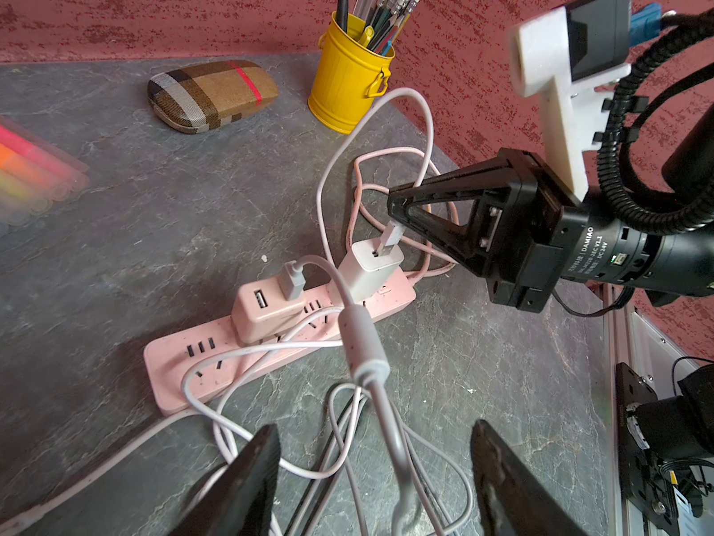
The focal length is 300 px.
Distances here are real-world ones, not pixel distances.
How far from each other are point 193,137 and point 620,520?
599 millimetres

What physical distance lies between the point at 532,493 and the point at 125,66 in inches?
19.27

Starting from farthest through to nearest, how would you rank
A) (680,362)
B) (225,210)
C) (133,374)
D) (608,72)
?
(680,362), (225,210), (133,374), (608,72)

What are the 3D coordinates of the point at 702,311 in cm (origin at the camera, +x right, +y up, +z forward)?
(65.3, -7.8, 52.8)

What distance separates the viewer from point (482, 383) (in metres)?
0.324

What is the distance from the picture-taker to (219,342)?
0.700 ft

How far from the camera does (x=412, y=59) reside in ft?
2.064

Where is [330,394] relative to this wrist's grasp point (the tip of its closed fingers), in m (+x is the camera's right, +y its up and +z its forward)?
(-0.027, -0.047, 0.154)

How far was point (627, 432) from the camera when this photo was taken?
0.364 metres

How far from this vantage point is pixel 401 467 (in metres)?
0.076

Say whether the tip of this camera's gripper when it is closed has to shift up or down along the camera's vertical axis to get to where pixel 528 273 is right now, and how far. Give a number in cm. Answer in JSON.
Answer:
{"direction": "up", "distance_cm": 4.7}

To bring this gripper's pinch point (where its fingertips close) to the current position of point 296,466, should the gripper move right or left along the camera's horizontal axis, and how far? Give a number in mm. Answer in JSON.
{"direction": "left", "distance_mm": 48}

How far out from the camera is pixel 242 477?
7.4 centimetres

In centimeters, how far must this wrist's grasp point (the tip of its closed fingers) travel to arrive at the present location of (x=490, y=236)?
13.9

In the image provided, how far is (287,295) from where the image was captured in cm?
19.6

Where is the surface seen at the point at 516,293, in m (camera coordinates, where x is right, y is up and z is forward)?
(0.096, -0.014, 0.175)

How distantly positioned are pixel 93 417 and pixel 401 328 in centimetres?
24.4

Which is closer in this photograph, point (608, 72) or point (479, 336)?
point (608, 72)

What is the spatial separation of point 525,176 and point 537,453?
11.14 inches

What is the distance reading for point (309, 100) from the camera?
0.469 meters

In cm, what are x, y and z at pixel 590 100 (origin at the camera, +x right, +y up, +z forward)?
(12.3, 8.3, 15.0)

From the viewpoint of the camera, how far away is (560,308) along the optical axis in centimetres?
47.2

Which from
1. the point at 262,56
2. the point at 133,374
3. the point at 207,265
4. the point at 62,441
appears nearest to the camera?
the point at 62,441

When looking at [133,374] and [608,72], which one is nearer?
[608,72]

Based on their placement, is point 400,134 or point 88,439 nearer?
point 88,439

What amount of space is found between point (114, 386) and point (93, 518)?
6.5 centimetres

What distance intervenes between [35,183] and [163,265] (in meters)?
0.101
